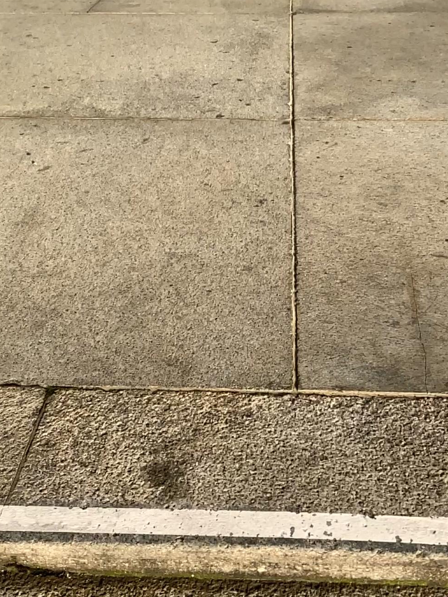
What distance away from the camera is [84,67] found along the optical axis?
3057 millimetres

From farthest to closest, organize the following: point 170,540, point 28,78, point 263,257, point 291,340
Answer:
point 28,78
point 263,257
point 291,340
point 170,540

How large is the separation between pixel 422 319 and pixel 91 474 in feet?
2.51

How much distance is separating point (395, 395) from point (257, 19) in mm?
2790

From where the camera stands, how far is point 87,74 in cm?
298

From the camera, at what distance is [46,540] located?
119cm

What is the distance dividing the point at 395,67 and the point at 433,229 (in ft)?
4.30

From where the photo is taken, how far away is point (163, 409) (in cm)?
137

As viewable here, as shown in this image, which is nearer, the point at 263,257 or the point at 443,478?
the point at 443,478

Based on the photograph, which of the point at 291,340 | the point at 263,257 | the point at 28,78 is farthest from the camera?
the point at 28,78

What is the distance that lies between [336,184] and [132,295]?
29.5 inches

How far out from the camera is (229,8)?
3.88 m

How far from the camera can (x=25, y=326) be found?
159 cm

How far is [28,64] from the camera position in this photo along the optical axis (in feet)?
10.3

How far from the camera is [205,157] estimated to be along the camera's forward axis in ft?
7.50

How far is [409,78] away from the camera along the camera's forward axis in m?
2.83

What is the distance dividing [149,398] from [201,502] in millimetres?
262

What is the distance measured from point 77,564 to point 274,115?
1736 mm

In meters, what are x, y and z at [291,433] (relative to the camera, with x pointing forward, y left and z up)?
(1.31, -0.12, -0.24)

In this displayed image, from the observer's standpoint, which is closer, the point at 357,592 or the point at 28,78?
the point at 357,592

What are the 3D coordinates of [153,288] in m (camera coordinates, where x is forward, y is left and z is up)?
(1.70, 0.16, 0.02)

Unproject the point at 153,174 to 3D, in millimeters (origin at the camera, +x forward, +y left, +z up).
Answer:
(2193, 211, 371)
